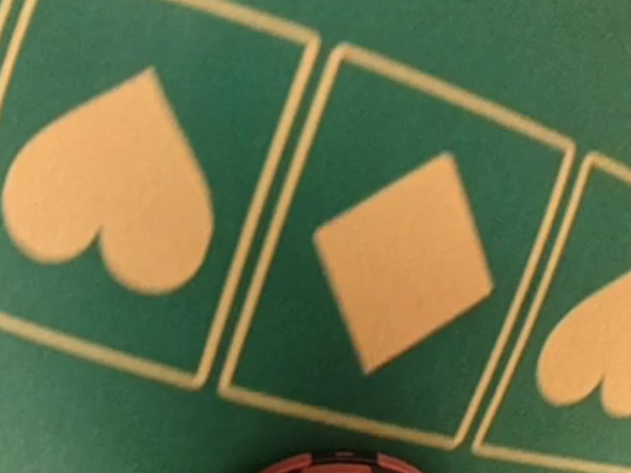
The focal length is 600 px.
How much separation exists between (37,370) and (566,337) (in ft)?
0.290

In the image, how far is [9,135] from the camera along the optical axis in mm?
78

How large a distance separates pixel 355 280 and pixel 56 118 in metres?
0.050

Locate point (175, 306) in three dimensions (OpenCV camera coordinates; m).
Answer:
(-0.021, 0.010, 0.086)

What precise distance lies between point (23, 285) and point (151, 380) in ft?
0.080

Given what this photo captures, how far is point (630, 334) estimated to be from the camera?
0.327 feet

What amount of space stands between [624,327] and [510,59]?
53 mm

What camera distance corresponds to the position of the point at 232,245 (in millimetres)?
86

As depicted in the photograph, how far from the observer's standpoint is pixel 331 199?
0.285 feet

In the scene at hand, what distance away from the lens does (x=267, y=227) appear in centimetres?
8.6

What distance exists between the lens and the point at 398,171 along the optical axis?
0.088 metres

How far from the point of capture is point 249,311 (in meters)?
0.088

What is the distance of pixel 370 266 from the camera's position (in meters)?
0.090

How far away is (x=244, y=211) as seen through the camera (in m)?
0.085

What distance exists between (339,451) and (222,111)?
0.057 metres

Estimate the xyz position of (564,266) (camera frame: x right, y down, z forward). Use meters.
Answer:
(0.042, 0.005, 0.095)

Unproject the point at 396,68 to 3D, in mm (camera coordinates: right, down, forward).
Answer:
(12, -25, 85)

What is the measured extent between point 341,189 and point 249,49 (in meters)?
0.024
